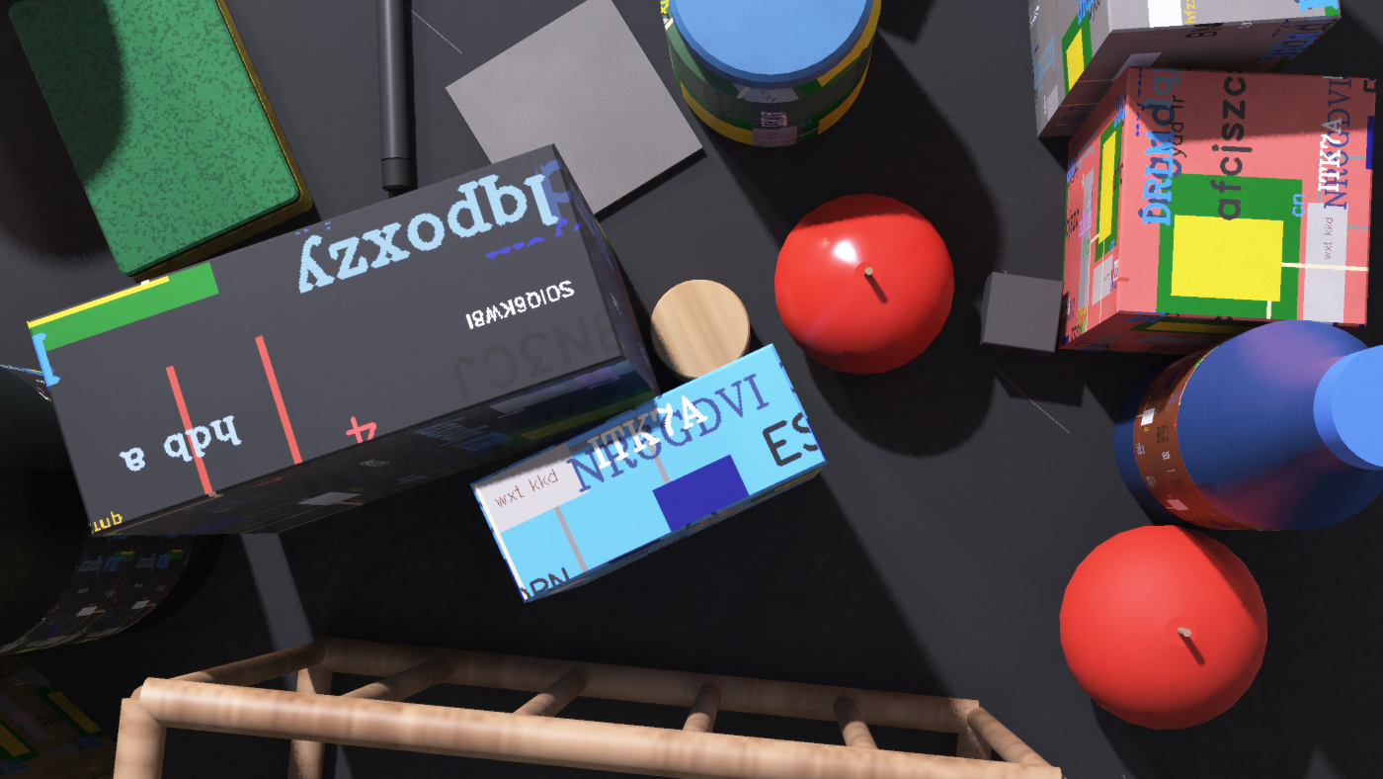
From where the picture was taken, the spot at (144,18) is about 29.1 in away.
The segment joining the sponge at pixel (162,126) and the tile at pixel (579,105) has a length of 5.7 in.
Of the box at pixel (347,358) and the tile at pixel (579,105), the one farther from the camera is the tile.
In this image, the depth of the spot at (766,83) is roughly 25.8 in.
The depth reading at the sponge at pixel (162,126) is 29.0 in.
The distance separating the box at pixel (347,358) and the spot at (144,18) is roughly 9.8 in.
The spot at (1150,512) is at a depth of 29.2 in.
